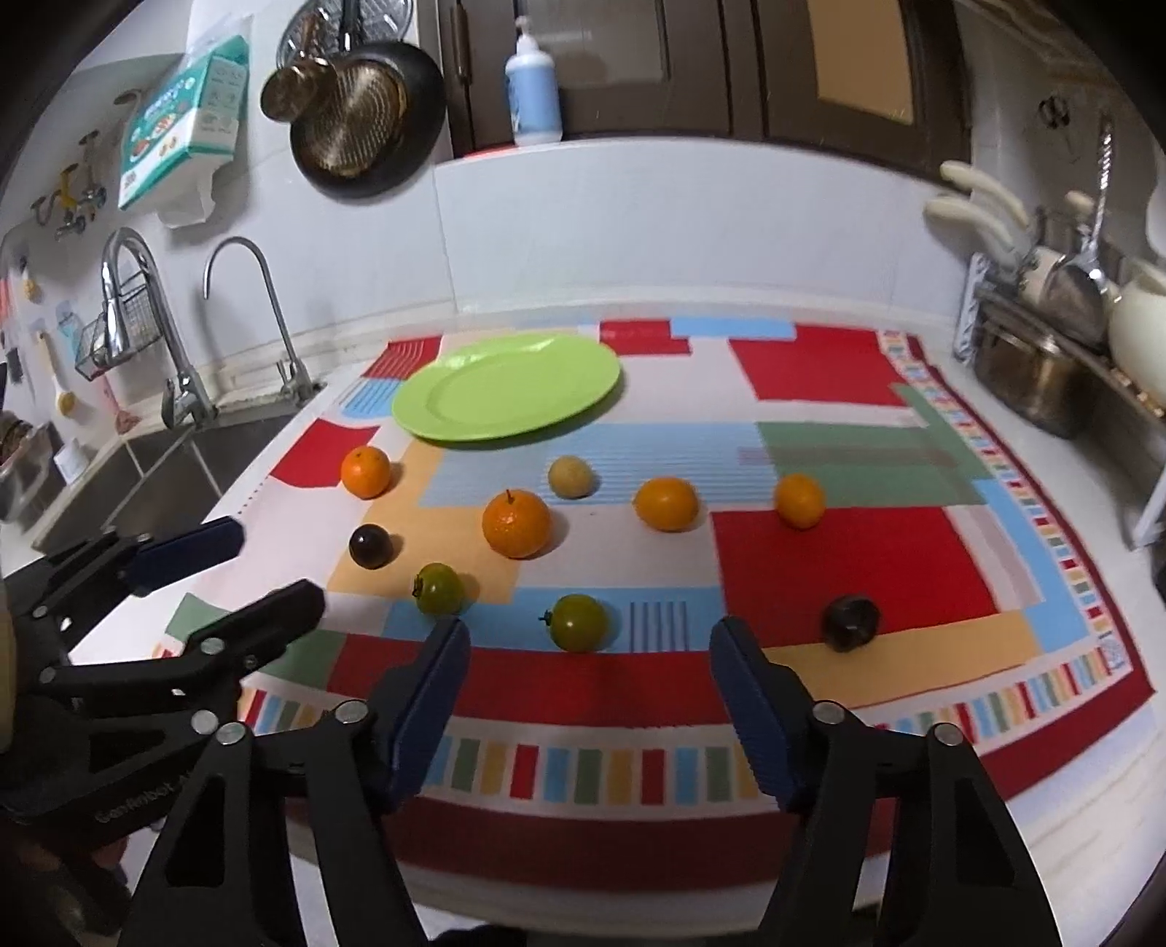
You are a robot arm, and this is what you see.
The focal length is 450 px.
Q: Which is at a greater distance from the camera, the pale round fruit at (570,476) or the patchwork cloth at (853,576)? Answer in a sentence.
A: The pale round fruit is further.
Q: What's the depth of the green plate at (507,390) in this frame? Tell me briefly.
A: 413 mm or so.
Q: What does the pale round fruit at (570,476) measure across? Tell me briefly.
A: Close to 31 mm.
